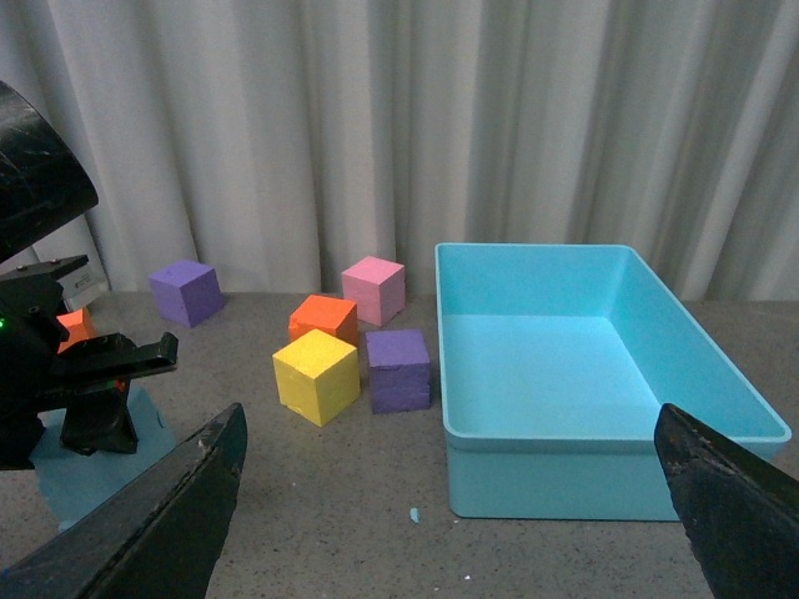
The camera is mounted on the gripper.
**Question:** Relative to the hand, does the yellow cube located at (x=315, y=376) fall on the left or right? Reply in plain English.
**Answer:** In this image, the yellow cube located at (x=315, y=376) sits on the gripper's left.

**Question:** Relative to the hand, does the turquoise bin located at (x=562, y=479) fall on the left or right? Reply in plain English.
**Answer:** In this image, the turquoise bin located at (x=562, y=479) sits on the gripper's right.

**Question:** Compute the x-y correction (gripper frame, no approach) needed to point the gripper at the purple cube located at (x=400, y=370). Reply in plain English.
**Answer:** Aligning the claw with the purple cube located at (x=400, y=370) in the gripper's frame takes 0.009 meters left and 0.222 meters down.

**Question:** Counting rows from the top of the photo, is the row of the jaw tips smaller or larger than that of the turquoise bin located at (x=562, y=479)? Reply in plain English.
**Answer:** The row number is smaller for the jaw tips.

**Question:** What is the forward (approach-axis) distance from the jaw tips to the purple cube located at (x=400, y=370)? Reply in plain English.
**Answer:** Projected onto the approach axis, the distance from the fingertips to the purple cube located at (x=400, y=370) comes to 0.306 meters.

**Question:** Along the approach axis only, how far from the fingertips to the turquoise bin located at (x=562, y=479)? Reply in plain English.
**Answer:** The forward offset of the turquoise bin located at (x=562, y=479) from the gripper's fingertips along the gripper's pointing direction is 0.173 meters.

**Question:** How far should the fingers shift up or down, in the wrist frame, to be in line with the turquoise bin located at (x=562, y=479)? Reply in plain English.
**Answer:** The up/down offset of the turquoise bin located at (x=562, y=479) from the tool axis, in the gripper's own frame, is 0.221 meters down.

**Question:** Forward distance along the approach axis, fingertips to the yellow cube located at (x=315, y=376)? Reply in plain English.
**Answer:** Measured along the approach axis, the fingertips are short of the yellow cube located at (x=315, y=376) by 0.287 meters.

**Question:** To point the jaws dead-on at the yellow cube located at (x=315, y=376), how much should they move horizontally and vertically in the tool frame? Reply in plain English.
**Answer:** Aligning the claw with the yellow cube located at (x=315, y=376) in the gripper frame takes 0.087 meters left and 0.215 meters down.

